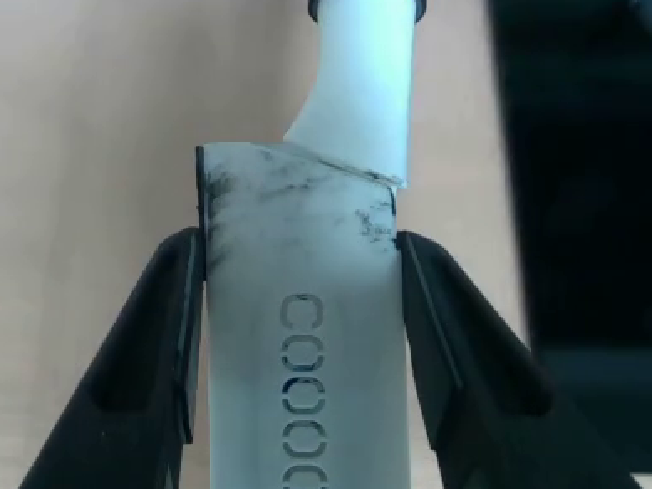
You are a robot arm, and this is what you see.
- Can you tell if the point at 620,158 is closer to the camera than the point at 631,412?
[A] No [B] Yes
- A
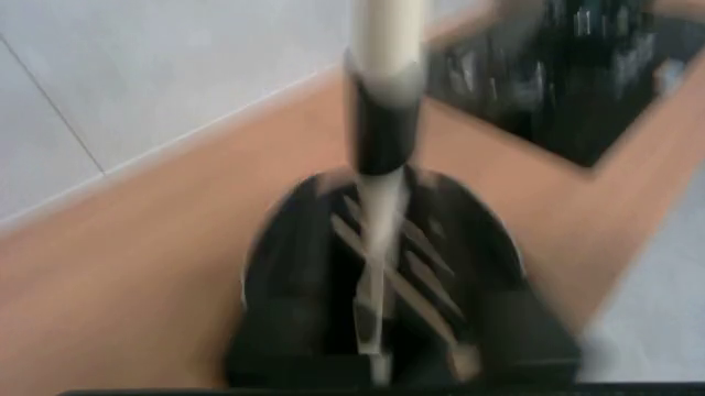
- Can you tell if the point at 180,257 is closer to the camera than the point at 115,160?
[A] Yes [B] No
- A
